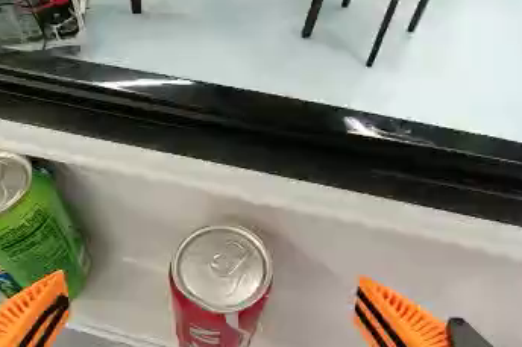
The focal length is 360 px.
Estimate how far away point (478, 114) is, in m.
1.47
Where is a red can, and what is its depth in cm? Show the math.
Position in the image: (220, 276)
Edges: (171, 278), (265, 302)
Size in the image = sqrt((265 - 171)**2 + (302 - 278)**2) = 97 px
Real size ~ 5.0 cm
Distance from the camera = focal length * real size / size in the image = 360 * 5.0 / 97 = 18.6 cm
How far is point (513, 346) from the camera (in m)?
0.18
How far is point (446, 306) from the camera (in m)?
0.23
